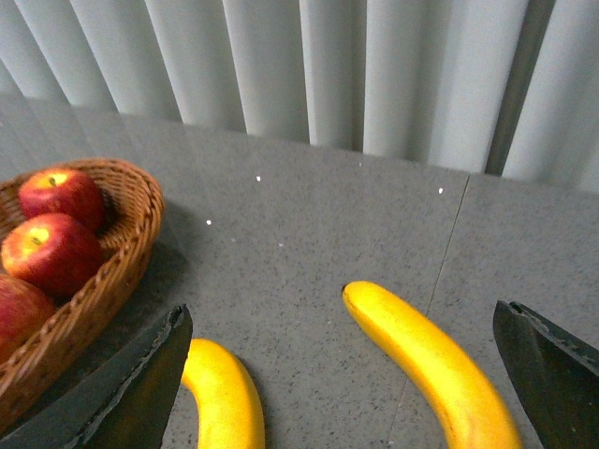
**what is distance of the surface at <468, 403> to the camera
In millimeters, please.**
It's roughly 208 mm from the lens.

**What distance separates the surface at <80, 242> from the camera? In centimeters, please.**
That's 32.5 cm.

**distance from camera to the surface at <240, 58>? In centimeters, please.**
I'd say 50.8 cm.

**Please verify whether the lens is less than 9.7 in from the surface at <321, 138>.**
No

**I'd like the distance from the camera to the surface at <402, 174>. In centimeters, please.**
Somewhere near 46.2 cm.

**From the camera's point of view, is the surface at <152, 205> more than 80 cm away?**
No

